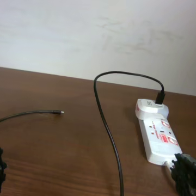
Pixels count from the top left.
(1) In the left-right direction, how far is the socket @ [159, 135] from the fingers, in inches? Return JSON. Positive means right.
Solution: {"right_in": 5.5}
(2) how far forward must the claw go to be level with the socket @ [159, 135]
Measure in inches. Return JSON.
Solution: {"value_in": 8.7}
